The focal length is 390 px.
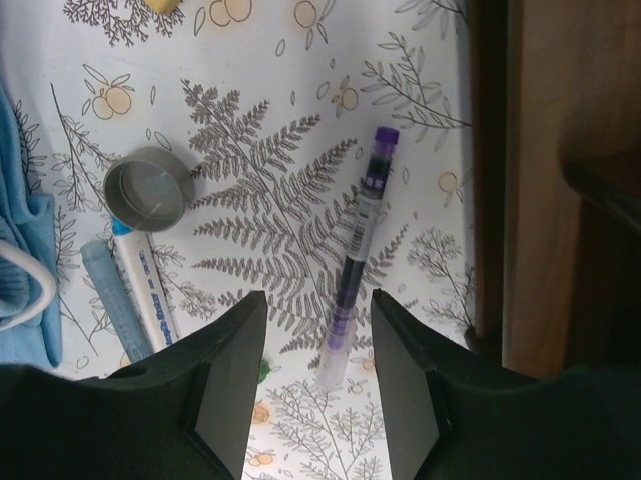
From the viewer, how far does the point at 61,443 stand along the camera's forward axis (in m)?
0.038

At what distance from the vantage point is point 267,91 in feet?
0.502

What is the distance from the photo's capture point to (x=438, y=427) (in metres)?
0.060

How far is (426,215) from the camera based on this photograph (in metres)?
0.178

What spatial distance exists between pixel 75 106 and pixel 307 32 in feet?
0.315

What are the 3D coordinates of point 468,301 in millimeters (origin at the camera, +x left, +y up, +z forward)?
(-76, -29, 201)

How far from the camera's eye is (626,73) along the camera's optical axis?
0.360ft

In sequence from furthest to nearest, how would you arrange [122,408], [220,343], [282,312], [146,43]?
[282,312] > [146,43] > [220,343] > [122,408]

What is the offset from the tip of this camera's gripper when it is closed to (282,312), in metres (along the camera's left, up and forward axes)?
(0.018, -0.016, 0.053)

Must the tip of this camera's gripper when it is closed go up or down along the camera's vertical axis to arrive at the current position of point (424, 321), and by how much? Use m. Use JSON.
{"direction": "down", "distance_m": 0.021}

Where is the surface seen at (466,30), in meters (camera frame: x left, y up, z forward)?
(-0.054, 0.079, 0.144)

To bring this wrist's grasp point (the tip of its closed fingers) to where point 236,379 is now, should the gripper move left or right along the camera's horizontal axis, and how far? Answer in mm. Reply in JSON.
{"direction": "left", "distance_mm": 19}

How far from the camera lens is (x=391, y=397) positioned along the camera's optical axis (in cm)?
10.2

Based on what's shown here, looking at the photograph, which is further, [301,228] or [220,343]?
[301,228]

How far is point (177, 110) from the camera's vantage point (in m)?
0.156

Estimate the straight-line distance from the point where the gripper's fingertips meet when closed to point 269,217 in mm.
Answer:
47

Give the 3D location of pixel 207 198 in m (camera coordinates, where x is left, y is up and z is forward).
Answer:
(0.050, 0.020, 0.173)

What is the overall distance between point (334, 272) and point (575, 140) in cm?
11.2

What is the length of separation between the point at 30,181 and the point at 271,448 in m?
0.203

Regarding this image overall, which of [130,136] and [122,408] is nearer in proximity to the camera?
[122,408]

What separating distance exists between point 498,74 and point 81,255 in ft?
0.637

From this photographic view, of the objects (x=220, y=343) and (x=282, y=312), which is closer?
(x=220, y=343)

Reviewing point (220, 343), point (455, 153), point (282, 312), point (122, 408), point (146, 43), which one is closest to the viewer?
point (122, 408)

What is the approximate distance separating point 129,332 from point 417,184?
0.512ft

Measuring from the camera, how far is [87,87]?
151 millimetres

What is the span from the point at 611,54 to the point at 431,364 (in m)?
0.101

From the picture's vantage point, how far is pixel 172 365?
0.244 feet
